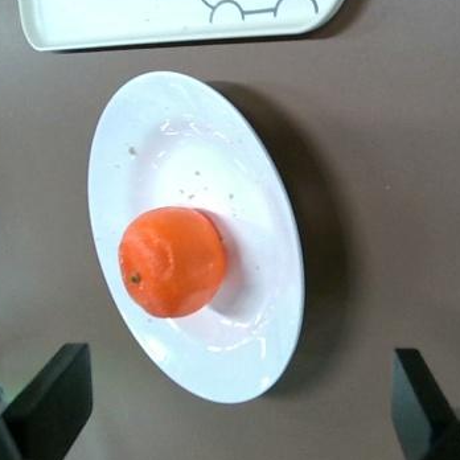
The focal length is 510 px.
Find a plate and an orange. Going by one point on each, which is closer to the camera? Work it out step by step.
Plate: at (172, 144), depth ≈ 37.1 cm
Orange: at (172, 257), depth ≈ 32.1 cm
Comparison: 32.1 < 37.1
Closer to the camera: orange
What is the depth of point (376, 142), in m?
0.265
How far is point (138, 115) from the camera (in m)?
0.360
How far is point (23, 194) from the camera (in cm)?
59.5
